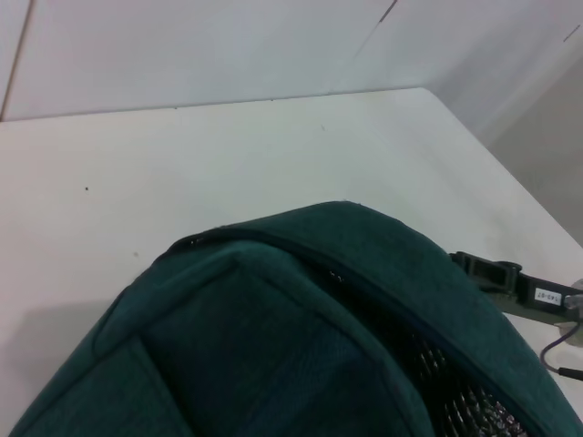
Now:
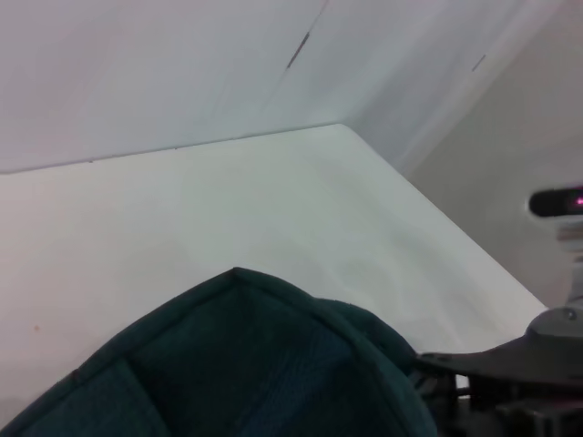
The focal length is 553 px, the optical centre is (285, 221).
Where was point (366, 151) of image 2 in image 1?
[447, 117]
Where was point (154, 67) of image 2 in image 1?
[253, 15]
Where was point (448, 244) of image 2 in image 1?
[526, 218]
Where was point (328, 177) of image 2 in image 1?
[407, 140]
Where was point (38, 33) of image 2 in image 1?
out of view
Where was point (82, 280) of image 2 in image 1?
[176, 217]
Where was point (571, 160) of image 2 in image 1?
out of view
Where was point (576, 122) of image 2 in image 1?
out of view
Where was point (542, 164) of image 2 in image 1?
out of view
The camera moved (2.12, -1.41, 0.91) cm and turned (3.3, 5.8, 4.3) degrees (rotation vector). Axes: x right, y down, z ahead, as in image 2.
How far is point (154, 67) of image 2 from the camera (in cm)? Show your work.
Same point in image 1: (253, 15)
Lens distortion: small
With the camera's turn undone = (253, 15) rotated by (-3.3, -5.8, -4.3) degrees = (183, 53)
Shift in x = 183 - 154 = 29 px
Pixels from centre = 183 - 285 = -102 px
Depth = (focal length * move right - pixels from centre * move ahead) / shift = (553 * 2.12 - (-102) * 0.91) / 29 = (1172.36 - (-92.82)) / 29 = 1265.18 / 29 = 43.6 cm
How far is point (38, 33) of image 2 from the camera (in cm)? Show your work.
Same point in image 1: out of view, so can't triangulate
Estimated depth: about 33.9 cm
